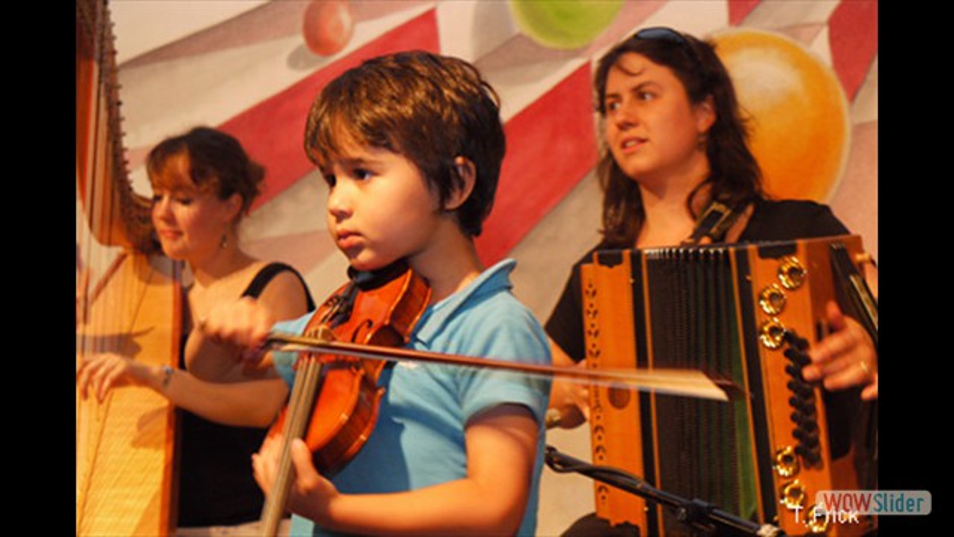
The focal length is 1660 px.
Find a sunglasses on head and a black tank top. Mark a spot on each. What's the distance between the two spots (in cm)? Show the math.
Sunglasses on head: pixel (670, 39), depth ≈ 241.1 cm
Black tank top: pixel (221, 454), depth ≈ 246.3 cm
Offset across the image ≈ 89.9 cm
Depth offset = 246.3 − 241.1 = 5.2 cm
Straight-line distance = √(offset across the image² + depth offset²) = √(89.9² + 5.2²) = 90.1 cm
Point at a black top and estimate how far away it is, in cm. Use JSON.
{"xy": [755, 230], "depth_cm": 232.6}
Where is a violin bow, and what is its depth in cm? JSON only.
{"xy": [604, 378], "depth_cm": 190.2}
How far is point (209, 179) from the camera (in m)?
2.545
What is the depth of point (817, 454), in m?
2.130
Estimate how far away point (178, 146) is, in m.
2.583
